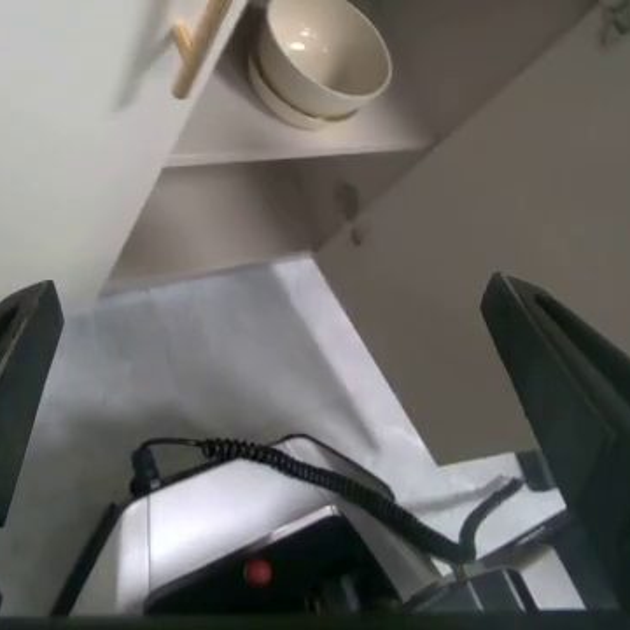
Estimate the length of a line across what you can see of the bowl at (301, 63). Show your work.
Physical size: about 15.5 cm
Endpoints: (249, 63), (391, 63)
Apparent size = 391 - 249 = 142 px
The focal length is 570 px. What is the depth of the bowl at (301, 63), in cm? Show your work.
Depth = focal length * physical size / apparent size = 570 * 15.5 / 142 = 62.2 cm
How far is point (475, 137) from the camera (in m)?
0.65
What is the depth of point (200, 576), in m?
0.58
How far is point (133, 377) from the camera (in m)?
0.87
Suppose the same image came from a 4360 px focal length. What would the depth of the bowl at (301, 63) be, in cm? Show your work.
Depth = focal length * physical size / apparent size = 4360 * 15.5 / 142 = 475.9 cm
